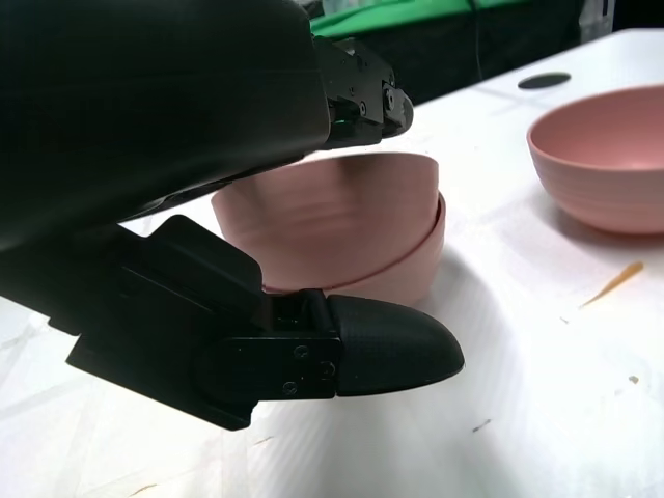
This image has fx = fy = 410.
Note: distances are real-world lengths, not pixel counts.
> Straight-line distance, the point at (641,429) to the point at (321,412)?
0.135 metres
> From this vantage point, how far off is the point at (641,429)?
0.158 metres
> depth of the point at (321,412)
0.205 metres
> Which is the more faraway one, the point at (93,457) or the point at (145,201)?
The point at (93,457)
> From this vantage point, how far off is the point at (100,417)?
0.241 metres
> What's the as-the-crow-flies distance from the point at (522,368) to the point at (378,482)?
0.085 metres
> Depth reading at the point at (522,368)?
0.194 metres
